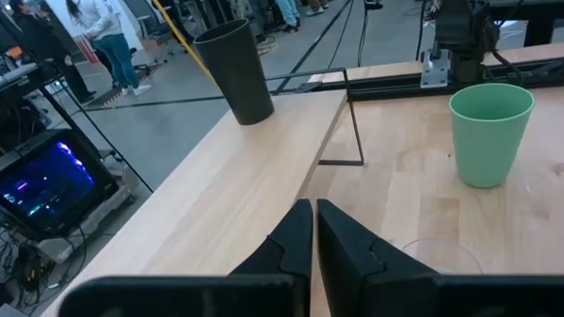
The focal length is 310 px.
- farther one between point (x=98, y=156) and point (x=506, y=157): point (x=98, y=156)
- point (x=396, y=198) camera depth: 0.446 meters
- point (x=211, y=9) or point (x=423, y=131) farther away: point (x=211, y=9)
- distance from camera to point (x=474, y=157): 0.382 meters
